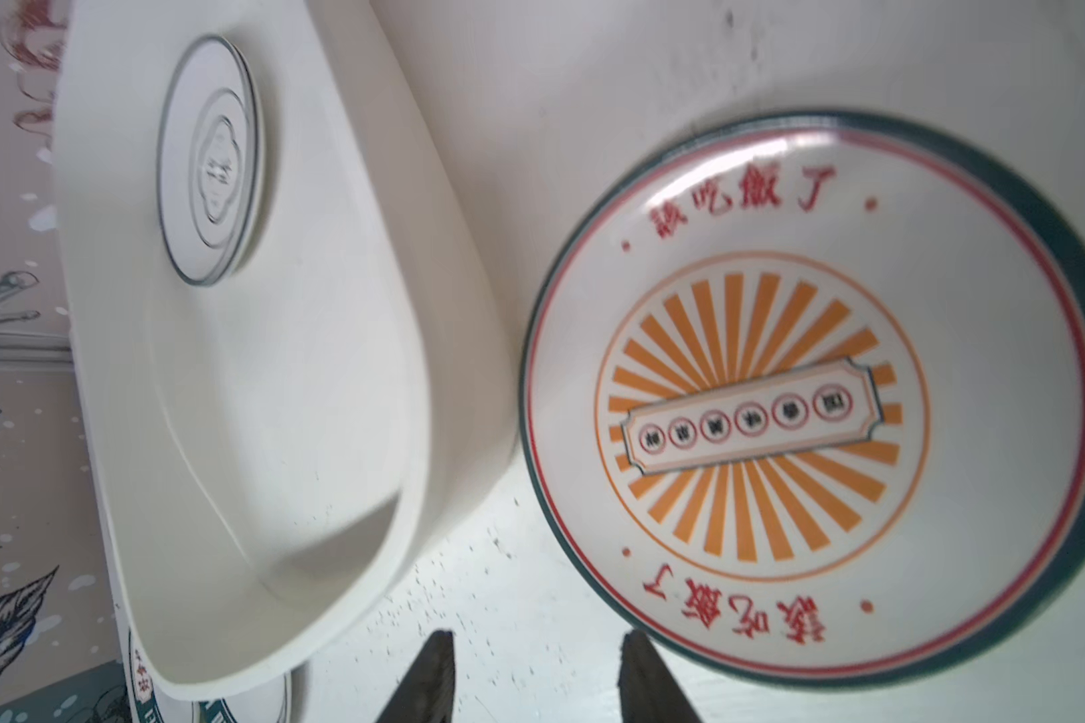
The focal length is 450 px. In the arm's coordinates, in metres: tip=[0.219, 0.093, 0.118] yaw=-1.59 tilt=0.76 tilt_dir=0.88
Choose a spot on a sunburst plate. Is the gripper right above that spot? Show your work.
Sunburst plate: at (800, 417)
Going straight down, the gripper lands at: (688, 525)
Offset right in the picture ≈ 0.038 m
Offset up in the picture ≈ 0.042 m
Picture right, in the arm's axes = (cos(yaw), sin(yaw)) = (cos(-1.59), sin(-1.59)) = (-0.019, -1.000)
Picture up, in the arm's axes = (-sin(yaw), cos(yaw)) = (1.000, -0.019)
Move = offset right × picture right + offset up × picture up = 0.038 × (-0.019, -1.000) + 0.042 × (1.000, -0.019) = (0.041, -0.039) m
Goal = tip + move = (0.219, 0.093) + (0.041, -0.039) = (0.260, 0.054) m
Distance to move = √(0.041² + (-0.039)²) = 0.057 m
Lined up (within 0.02 m)? 0.057 ≥ 0.02, so no
